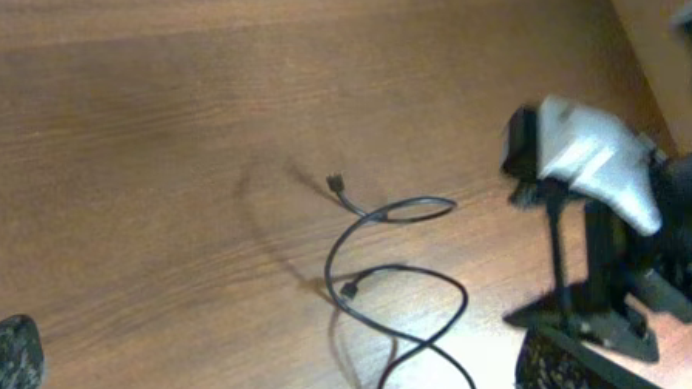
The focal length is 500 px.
Estimate the distance from the camera to point (247, 346).
=> about 18.8 in
which is nearer, point (323, 87) or point (57, 3)
=> point (57, 3)
What distance is point (655, 37) from the camera at?
=> about 36.7 in
Of point (138, 37) and point (13, 375), which has the smaller depth?
=> point (13, 375)
From where this photo was taken, how far away is point (68, 190)?
=> about 16.6 in
